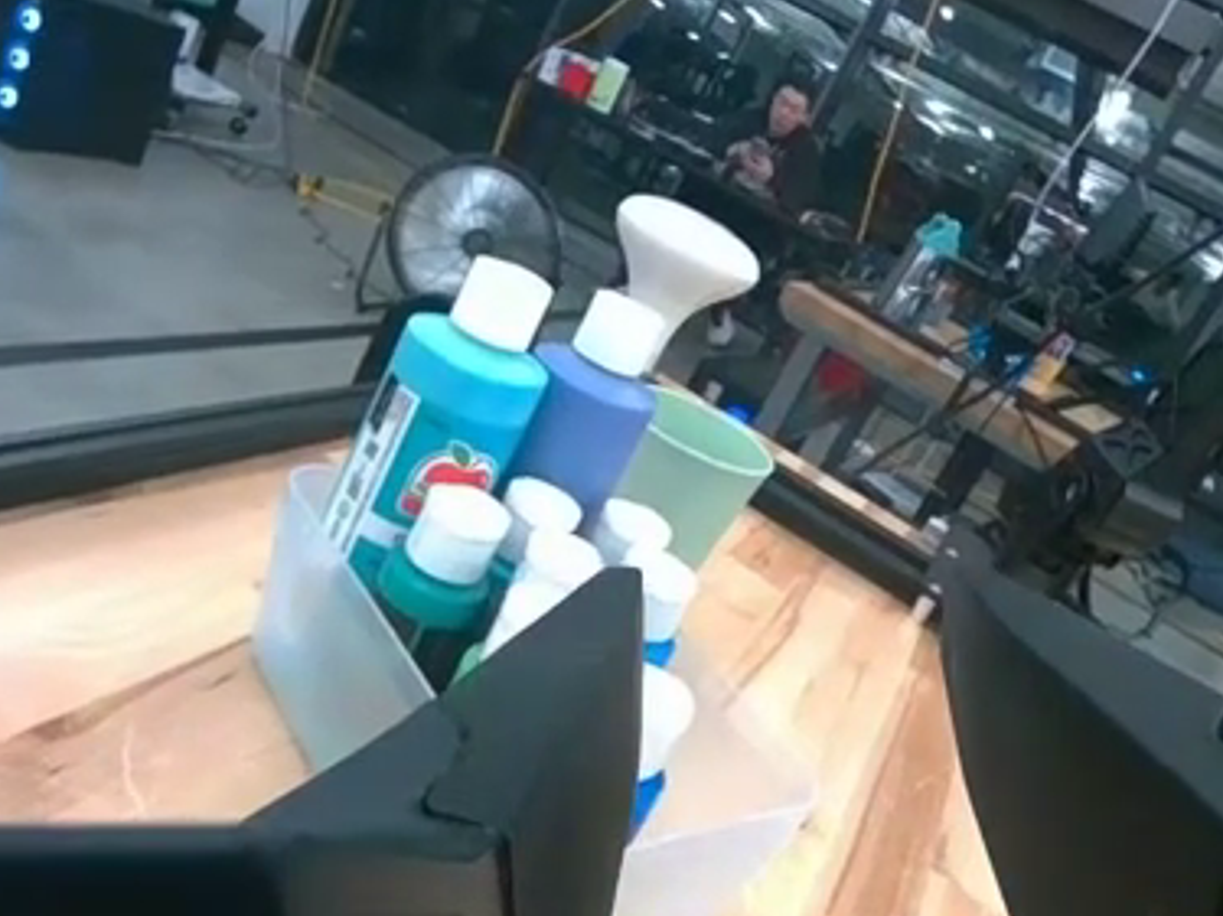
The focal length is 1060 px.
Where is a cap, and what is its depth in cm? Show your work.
Location: (500, 304)
Edges: (464, 287), (539, 321)
Apparent span = sqrt((539 - 464)^2 + (321 - 287)^2) = 82 px
Actual span ≈ 2.6 cm
Depth = focal length * actual span / apparent span = 1060 * 2.6 / 82 = 33.6 cm
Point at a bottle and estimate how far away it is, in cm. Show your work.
Location: (458, 399)
Edges: (377, 394), (510, 456)
Apparent span = sqrt((510 - 377)^2 + (456 - 394)^2) = 147 px
Actual span ≈ 4.6 cm
Depth = focal length * actual span / apparent span = 1060 * 4.6 / 147 = 33.2 cm
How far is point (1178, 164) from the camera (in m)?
4.23
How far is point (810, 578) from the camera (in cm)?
70.8
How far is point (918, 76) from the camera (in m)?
4.34
